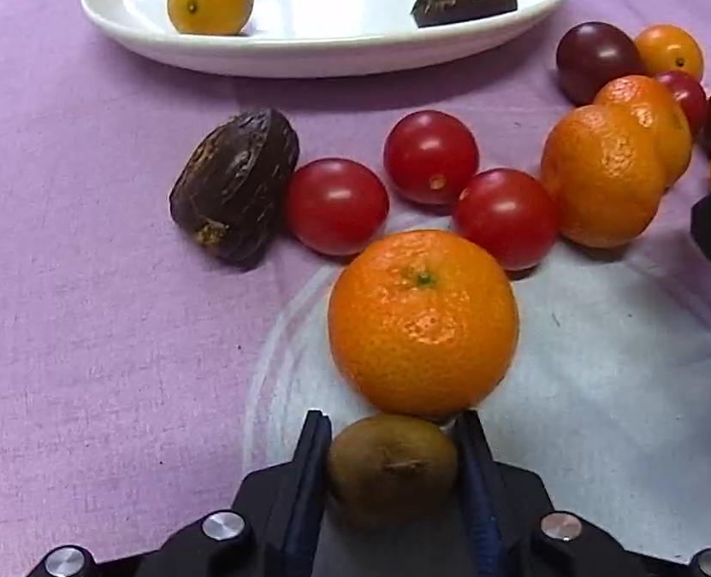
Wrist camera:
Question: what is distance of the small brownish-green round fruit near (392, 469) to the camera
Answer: 0.100 m

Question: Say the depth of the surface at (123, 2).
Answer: 0.227 m

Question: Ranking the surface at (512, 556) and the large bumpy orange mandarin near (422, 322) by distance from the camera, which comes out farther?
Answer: The large bumpy orange mandarin near (422, 322)

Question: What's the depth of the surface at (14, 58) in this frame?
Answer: 0.228 m

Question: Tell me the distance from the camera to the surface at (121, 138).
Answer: 0.188 m

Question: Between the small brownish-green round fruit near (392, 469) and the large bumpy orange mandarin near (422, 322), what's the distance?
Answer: 0.030 m

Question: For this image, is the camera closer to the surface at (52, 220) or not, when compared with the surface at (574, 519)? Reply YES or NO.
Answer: NO

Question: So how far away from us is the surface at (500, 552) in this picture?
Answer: 0.073 m

